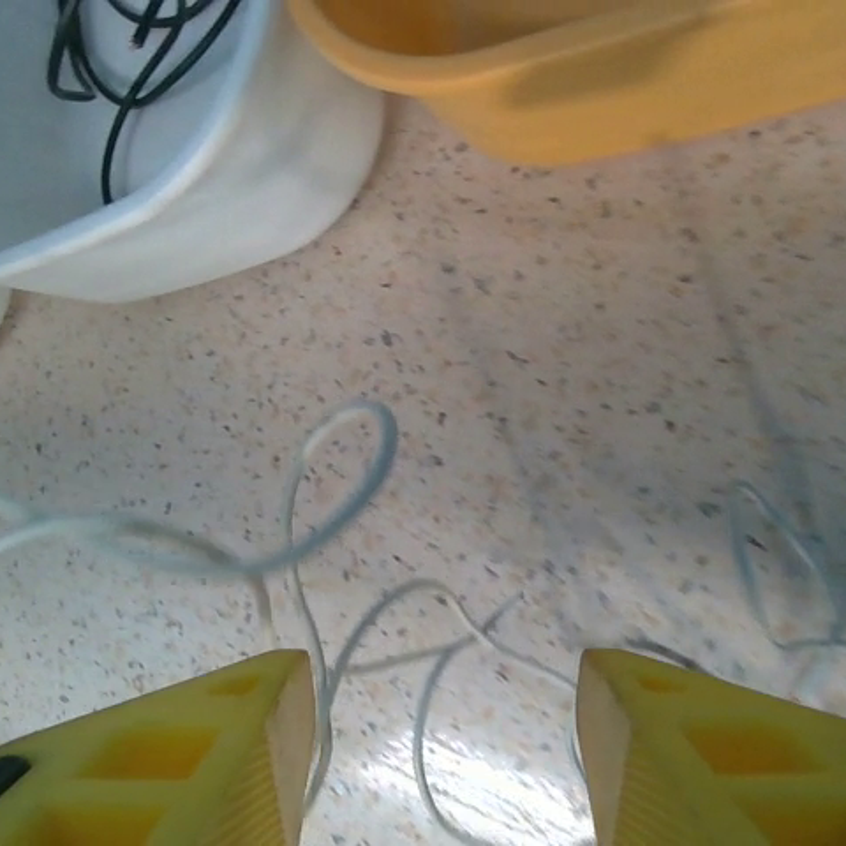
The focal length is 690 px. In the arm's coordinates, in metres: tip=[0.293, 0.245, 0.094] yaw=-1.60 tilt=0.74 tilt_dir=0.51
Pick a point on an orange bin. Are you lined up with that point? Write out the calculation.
Orange bin: at (543, 80)
Spot straight below the gripper: (588, 620)
Offset right in the image ≈ 0.011 m (as if seen from straight overhead; perspective puts the point's pixel left of the landing spot)
Offset up in the image ≈ 0.100 m
Image right, in the arm's axes = (cos(yaw), sin(yaw)) = (cos(-1.60), sin(-1.60)) = (-0.029, -1.000)
Image up, in the arm's axes = (-sin(yaw), cos(yaw)) = (1.000, -0.029)
Move = offset right × image right + offset up × image up = 0.011 × (-0.029, -1.000) + 0.100 × (1.000, -0.029) = (0.100, -0.014) m
New position = tip + move = (0.293, 0.245) + (0.100, -0.014) = (0.393, 0.231) m
Distance to move = √(0.100² + (-0.014)²) = 0.101 m
Lined up (within 0.02 m)? 0.101 ≥ 0.02, so no
